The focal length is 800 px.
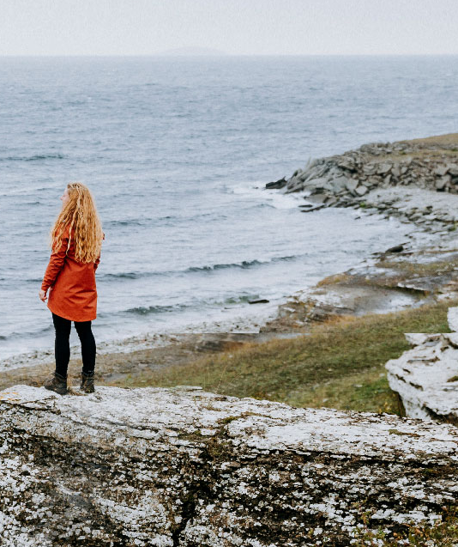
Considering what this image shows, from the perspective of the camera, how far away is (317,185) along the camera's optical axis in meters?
69.0

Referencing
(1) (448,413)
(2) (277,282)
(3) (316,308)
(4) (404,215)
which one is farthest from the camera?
(4) (404,215)

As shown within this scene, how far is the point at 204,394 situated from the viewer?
1080 centimetres

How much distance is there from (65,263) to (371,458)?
14.8ft

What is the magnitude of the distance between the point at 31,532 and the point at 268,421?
2.96m

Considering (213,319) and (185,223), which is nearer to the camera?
(213,319)

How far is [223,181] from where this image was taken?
77.3m

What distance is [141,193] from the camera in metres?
70.3

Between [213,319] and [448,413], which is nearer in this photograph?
[448,413]

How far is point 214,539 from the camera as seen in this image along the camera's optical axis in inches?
342

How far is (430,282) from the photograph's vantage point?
38457mm

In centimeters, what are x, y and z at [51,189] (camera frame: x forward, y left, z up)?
(7112, 1613, 761)

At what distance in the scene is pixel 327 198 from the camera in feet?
214

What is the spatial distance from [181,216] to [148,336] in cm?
2832

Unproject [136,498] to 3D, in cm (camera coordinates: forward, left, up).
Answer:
(895, 103, -249)

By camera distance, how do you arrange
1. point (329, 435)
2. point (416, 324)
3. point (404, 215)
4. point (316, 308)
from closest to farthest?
1. point (329, 435)
2. point (416, 324)
3. point (316, 308)
4. point (404, 215)

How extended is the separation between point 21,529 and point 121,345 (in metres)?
23.3

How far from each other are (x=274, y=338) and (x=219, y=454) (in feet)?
72.9

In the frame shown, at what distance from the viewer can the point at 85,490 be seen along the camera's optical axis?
911 centimetres

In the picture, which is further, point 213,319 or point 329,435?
point 213,319

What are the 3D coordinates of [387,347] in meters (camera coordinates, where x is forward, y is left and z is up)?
(23.98, -4.64, -2.15)

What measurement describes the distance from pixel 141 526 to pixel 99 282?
33.3 meters

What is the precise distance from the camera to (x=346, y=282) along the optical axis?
39.9 metres
